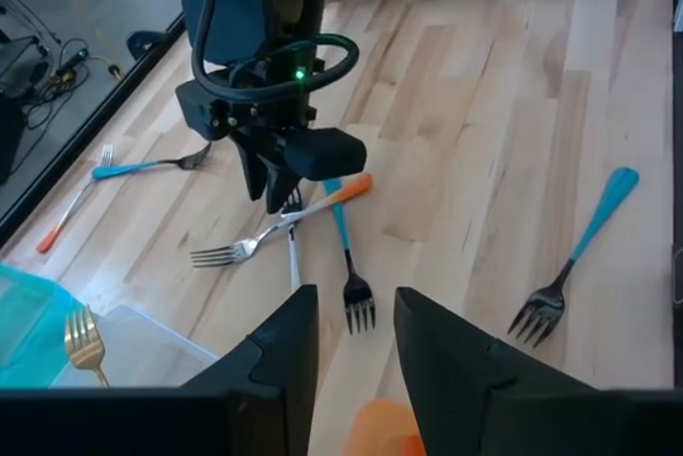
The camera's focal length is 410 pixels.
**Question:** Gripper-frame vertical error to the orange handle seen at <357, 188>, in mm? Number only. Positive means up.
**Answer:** -49

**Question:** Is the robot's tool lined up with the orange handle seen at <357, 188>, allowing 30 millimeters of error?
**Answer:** No

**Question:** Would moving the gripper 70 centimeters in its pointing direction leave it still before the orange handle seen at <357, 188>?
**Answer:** No

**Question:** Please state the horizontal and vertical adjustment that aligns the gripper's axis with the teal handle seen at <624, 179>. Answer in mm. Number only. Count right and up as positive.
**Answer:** (258, -23)

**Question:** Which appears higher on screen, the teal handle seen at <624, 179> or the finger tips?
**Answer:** The teal handle seen at <624, 179>

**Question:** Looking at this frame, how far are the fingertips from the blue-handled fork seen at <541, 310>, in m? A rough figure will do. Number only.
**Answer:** 0.27

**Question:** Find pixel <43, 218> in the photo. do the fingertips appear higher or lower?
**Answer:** Lower

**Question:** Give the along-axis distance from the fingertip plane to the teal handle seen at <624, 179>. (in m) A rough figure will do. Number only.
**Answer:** 0.26

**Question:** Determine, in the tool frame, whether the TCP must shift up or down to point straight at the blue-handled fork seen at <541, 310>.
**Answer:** down

